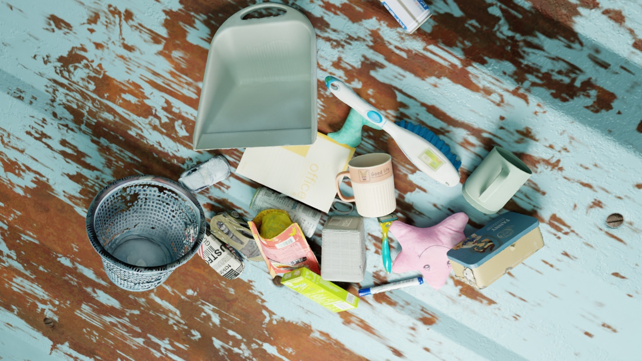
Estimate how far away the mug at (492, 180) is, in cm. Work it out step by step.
Endpoints: (517, 157), (474, 207)
Physical size ≈ 12.1 cm
Apparent size = √((517 - 474)² + (207 - 157)²) = 66 px
Focal length ≈ 460 px
Distance from the camera = focal length · physical size / apparent size = 460 · 12.1 / 66 = 84.3 cm
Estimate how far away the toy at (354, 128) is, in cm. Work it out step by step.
Endpoints: (327, 135), (381, 128)
Physical size ≈ 10.5 cm
Apparent size = √((381 - 327)² + (135 - 128)²) = 54 px
Distance from the camera = focal length · physical size / apparent size = 460 · 10.5 / 54 = 89.4 cm
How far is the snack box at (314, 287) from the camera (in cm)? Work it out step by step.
Endpoints: (288, 272), (353, 308)
Physical size ≈ 16.2 cm
Apparent size = √((353 - 288)² + (308 - 272)²) = 74 px
Distance from the camera = focal length · physical size / apparent size = 460 · 16.2 / 74 = 100.7 cm
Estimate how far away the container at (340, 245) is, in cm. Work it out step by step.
Endpoints: (343, 215), (343, 282)
Physical size ≈ 13.9 cm
Apparent size = 282 - 215 = 67 px
Distance from the camera = focal length · physical size / apparent size = 460 · 13.9 / 67 = 95.4 cm
